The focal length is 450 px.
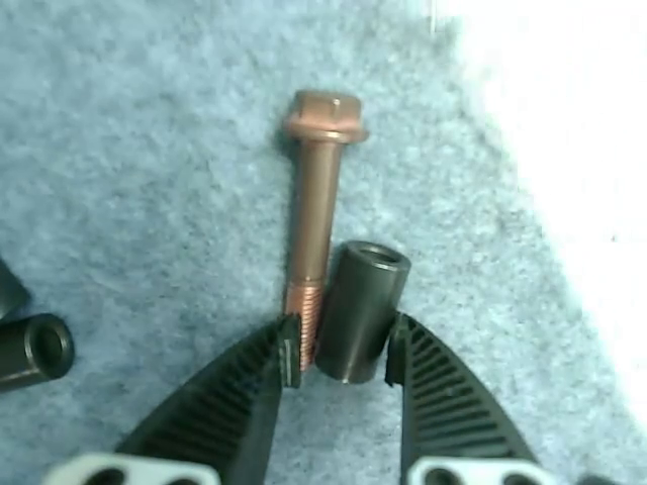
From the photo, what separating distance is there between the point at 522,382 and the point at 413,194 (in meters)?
0.069

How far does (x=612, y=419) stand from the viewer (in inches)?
5.70

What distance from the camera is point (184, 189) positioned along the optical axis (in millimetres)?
117

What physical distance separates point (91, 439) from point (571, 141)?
0.161 m

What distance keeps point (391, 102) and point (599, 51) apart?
0.170ft

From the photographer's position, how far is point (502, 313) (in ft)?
0.432

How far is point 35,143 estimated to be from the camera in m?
0.112

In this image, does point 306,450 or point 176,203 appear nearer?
point 176,203

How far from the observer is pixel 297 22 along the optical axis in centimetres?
10.6

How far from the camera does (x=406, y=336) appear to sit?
11.1cm

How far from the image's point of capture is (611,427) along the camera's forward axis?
0.146m

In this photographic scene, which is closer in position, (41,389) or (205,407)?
(205,407)

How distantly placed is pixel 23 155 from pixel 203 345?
0.219 feet

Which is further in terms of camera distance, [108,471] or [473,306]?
[473,306]

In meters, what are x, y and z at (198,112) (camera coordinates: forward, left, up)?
(0.111, 0.033, 0.032)

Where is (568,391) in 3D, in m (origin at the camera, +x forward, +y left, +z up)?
(0.141, -0.072, -0.046)

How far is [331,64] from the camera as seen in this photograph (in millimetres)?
109

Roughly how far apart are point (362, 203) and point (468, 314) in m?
0.045

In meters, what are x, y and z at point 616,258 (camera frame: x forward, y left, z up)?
(0.128, -0.078, -0.004)

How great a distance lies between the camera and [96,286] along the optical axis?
12.4cm

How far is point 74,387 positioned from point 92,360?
1.1 centimetres

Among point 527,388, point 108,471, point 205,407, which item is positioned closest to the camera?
point 108,471

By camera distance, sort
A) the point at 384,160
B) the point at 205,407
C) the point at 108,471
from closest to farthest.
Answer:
the point at 108,471
the point at 205,407
the point at 384,160
